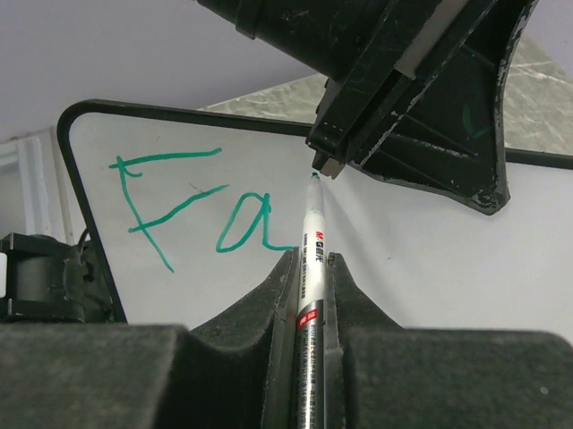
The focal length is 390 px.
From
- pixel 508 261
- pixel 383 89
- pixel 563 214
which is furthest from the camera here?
pixel 508 261

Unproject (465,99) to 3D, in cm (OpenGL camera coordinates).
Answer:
(6.7, 4.3, -13.8)

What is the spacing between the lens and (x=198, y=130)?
0.193m

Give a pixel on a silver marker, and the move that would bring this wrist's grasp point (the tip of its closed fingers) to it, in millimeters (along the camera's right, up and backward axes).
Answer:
[312, 235], offset (-1, 10, 3)

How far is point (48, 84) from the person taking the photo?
515mm

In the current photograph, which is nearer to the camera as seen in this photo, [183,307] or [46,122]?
[183,307]

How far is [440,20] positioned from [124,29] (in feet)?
1.575

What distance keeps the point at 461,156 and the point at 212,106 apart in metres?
0.504

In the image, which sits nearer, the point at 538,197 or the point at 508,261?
the point at 538,197

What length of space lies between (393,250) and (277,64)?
1.583 feet

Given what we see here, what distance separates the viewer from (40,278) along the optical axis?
31.2cm

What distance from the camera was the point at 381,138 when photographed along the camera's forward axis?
0.482ft

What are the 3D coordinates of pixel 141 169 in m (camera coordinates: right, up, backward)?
(-0.075, 0.024, -0.212)

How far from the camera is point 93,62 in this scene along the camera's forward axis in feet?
1.672

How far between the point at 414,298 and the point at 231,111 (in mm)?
437

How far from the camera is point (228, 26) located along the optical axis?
1.739ft

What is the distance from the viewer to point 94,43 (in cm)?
49.0

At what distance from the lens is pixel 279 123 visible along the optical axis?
184 millimetres
